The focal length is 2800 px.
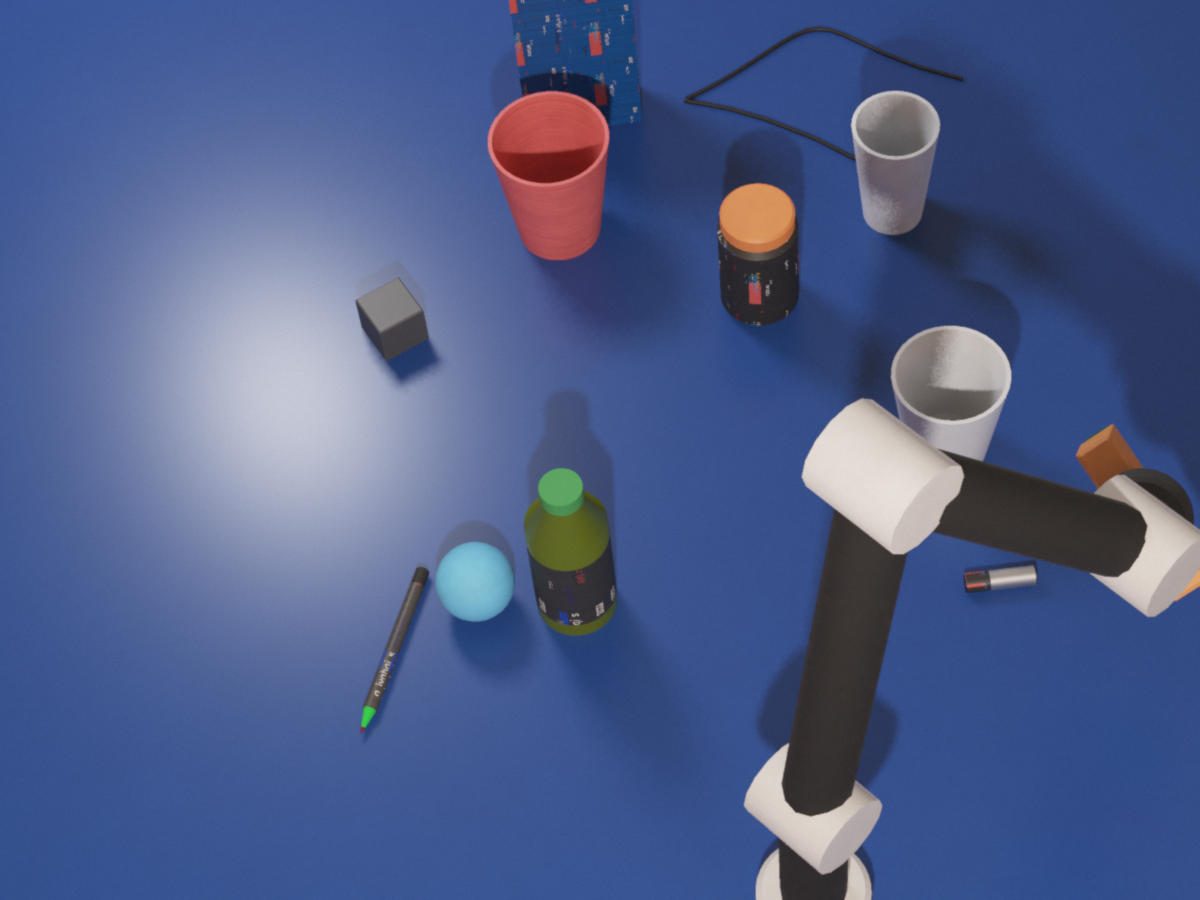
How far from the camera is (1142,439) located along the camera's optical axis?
81.05 inches

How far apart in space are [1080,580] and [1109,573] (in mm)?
390

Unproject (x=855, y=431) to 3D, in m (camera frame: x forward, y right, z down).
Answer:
(1.474, 0.135, -0.010)

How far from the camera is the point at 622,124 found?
225.3cm

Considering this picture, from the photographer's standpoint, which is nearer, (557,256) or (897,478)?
(897,478)

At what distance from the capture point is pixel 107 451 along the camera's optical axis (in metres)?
2.114

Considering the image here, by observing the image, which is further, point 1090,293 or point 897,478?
point 1090,293

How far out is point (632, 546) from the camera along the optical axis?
203.8cm

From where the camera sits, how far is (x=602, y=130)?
2117 mm

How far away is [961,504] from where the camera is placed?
4.930 feet

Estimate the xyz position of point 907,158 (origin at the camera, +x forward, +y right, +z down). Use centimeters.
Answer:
(208.1, 22.9, -21.7)

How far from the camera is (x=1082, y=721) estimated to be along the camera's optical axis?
76.29 inches

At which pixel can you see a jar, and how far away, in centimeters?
(758, 254), 205.9 centimeters

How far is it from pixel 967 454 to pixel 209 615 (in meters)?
0.561

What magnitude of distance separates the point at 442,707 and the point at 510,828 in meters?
0.107

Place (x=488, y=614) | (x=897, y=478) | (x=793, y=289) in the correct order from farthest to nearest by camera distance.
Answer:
(x=793, y=289) > (x=488, y=614) > (x=897, y=478)

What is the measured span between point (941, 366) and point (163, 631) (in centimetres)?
59.7

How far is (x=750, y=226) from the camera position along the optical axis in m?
2.053
